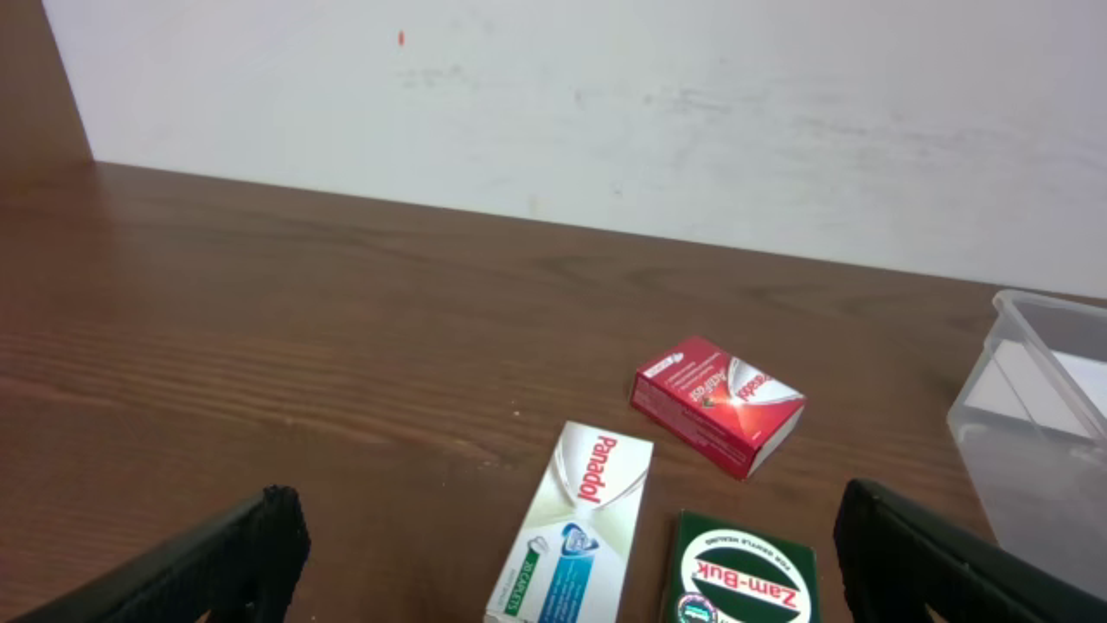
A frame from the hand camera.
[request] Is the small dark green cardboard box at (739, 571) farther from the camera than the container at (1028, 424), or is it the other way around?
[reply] The container.
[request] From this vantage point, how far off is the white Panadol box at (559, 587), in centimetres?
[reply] 23.1 cm.
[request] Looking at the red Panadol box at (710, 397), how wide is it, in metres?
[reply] 0.088 m.
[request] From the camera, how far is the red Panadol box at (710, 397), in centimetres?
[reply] 34.3 cm.
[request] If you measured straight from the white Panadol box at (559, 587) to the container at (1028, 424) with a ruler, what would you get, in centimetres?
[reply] 26.7 cm.
